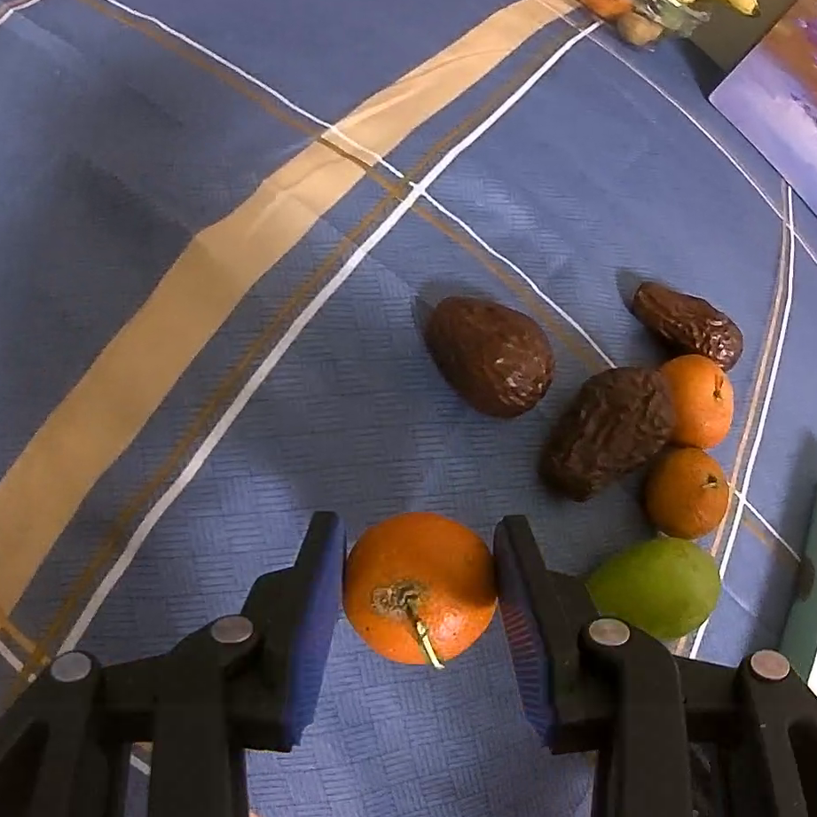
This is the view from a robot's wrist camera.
[request] In this photo, which way must the wrinkled dark brown oblong fruit seen at (490, 349) travel vertically to reach the green fruit seen at (662, 586): up or down?
(1) down
(2) up
[reply] 1
[request] In the robot's view, is the wrinkled dark brown oblong fruit seen at (490, 349) narrower than 22 mm?
(1) No
(2) Yes
[reply] 1
[request] Toward which side of the frame must the wrinkled dark brown oblong fruit seen at (490, 349) be moved to get to the green fruit seen at (662, 586)? Pick left or right.
(1) left
(2) right
[reply] 2
